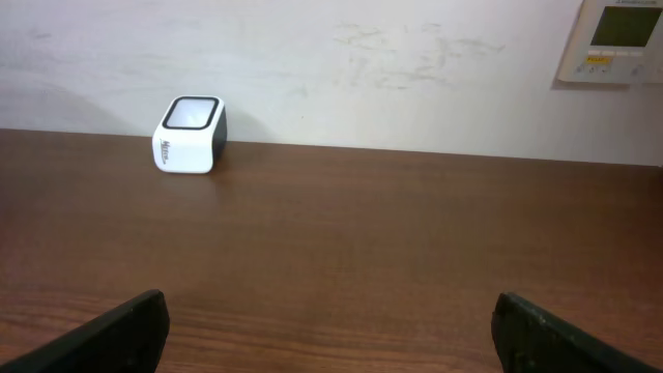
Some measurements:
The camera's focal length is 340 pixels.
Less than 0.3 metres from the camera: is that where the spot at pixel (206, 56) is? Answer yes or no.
No
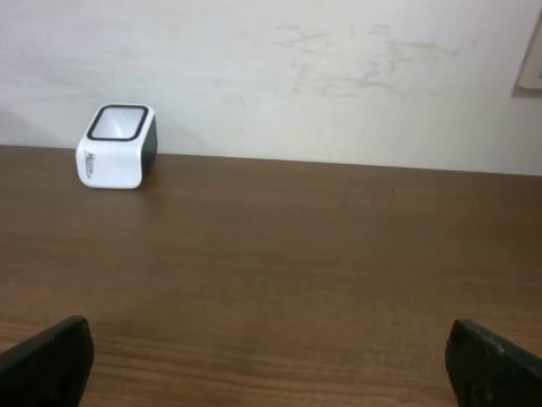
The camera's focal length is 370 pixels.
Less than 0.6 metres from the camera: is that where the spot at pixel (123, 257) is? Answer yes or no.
Yes
